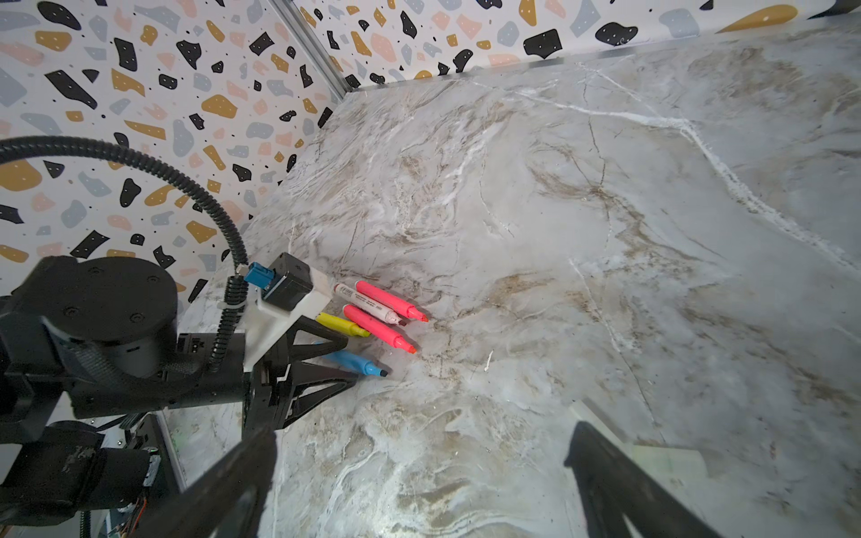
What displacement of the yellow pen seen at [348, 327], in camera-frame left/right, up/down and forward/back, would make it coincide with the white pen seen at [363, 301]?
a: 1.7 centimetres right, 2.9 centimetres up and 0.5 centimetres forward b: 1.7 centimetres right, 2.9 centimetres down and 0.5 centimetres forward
a
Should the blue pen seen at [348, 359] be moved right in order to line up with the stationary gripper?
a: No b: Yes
b
